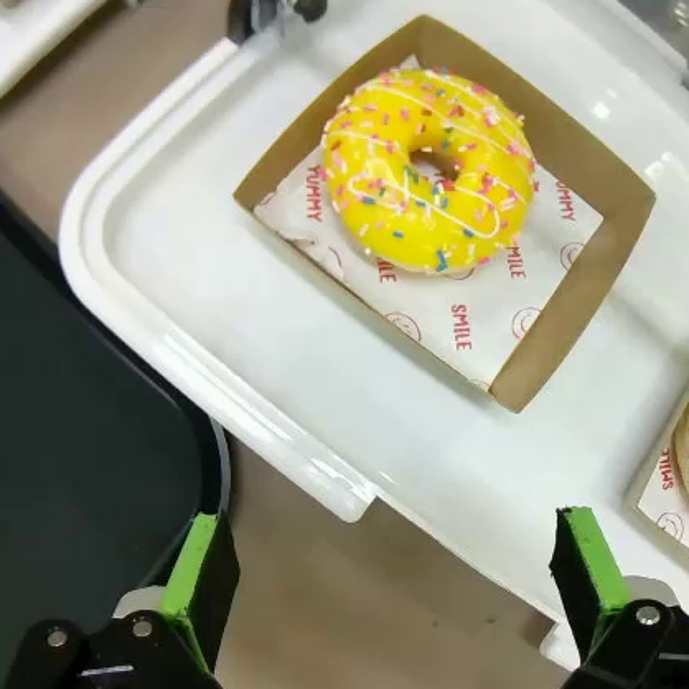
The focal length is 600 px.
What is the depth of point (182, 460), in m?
0.23
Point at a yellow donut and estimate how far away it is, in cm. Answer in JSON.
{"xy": [429, 224], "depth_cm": 23.1}
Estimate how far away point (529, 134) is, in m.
0.27
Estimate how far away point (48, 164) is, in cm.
23.8
